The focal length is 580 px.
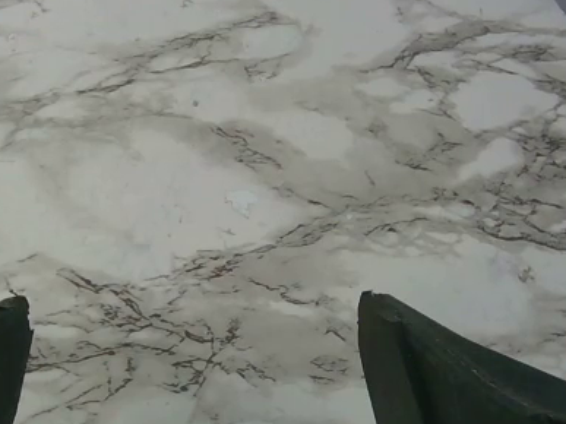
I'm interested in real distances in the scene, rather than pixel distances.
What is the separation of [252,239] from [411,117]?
0.112 metres

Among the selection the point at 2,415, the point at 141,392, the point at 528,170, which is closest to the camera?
the point at 2,415

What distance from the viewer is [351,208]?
0.266m

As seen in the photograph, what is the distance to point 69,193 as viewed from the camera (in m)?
0.256

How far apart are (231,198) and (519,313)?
0.131m

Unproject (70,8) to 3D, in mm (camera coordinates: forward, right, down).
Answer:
(333, -126, -122)

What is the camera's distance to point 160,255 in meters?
0.242

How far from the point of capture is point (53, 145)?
27.1 cm

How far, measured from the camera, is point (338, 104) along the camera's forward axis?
0.305 meters

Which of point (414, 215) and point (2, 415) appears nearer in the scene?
point (2, 415)

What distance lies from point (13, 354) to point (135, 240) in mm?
117

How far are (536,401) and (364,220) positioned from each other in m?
0.183

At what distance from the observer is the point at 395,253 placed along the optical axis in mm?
254

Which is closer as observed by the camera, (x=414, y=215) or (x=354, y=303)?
(x=354, y=303)

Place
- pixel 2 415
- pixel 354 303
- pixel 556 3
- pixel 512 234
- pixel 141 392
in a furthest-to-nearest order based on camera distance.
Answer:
1. pixel 556 3
2. pixel 512 234
3. pixel 354 303
4. pixel 141 392
5. pixel 2 415

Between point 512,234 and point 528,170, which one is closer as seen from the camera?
point 512,234

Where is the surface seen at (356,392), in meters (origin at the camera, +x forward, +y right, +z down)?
(0.216, 0.027, 0.068)

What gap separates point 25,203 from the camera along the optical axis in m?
0.250

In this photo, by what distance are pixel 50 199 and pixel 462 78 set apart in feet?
0.738

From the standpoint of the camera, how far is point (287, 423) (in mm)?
206

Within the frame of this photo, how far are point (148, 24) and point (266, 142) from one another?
11.2cm

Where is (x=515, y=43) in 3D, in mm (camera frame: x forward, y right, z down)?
(347, 132, -96)

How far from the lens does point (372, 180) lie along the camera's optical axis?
0.908ft
